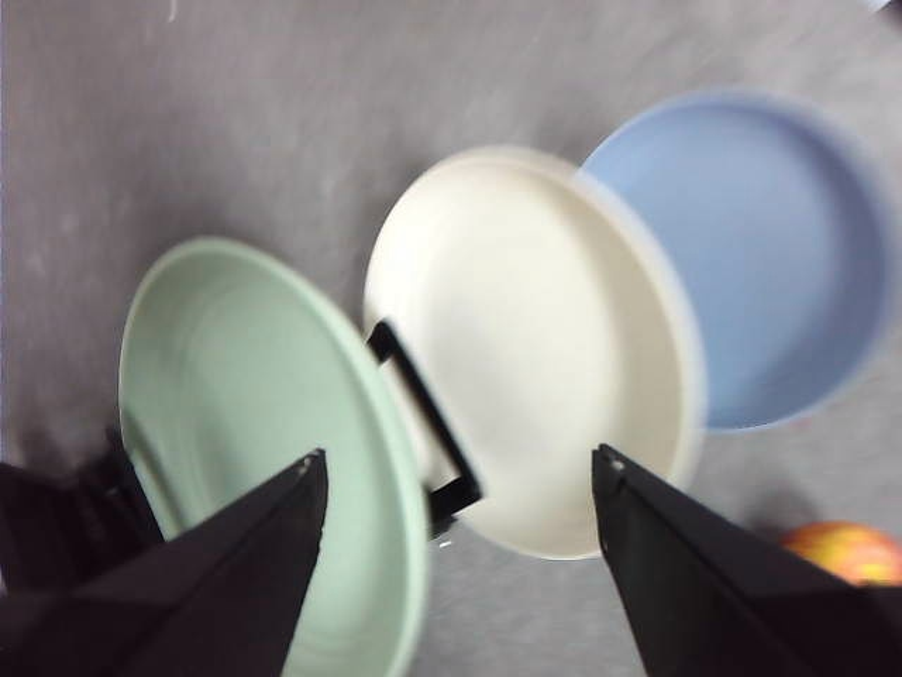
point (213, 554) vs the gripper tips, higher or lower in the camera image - lower
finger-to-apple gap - 33.9 centimeters
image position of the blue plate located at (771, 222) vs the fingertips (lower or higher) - higher
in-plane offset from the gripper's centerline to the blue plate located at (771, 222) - 17.6 centimeters to the right / 0.6 centimeters up
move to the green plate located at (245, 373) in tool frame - 9.5 centimeters to the left / 4.2 centimeters down / 14.5 centimeters forward
